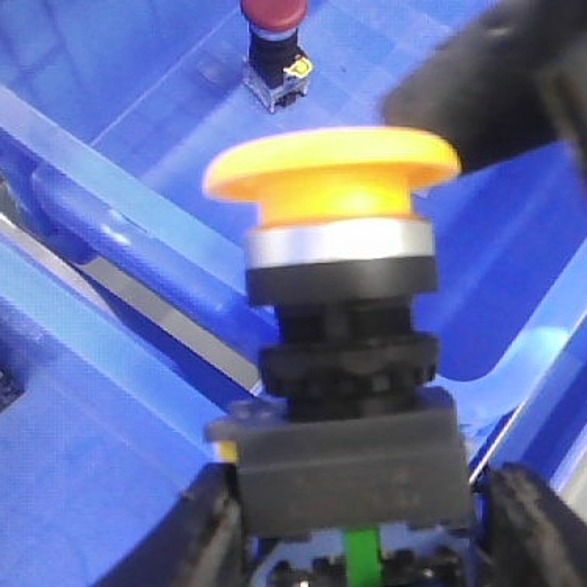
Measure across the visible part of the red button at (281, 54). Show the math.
Physical size ≈ 3.8 cm
Edge pixels: (248, 56), (304, 53)
Apparent size = sqrt((304 - 248)^2 + (56 - 53)^2) = 56 px
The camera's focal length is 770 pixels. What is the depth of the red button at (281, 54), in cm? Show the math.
Distance from the camera = focal length * physical size / apparent size = 770 * 3.8 / 56 = 52.2 cm
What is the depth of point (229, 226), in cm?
49.1
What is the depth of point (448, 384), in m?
0.29
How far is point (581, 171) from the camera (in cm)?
13.1
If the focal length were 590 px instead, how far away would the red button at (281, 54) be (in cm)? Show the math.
Distance from the camera = focal length * physical size / apparent size = 590 * 3.8 / 56 = 40.0 cm
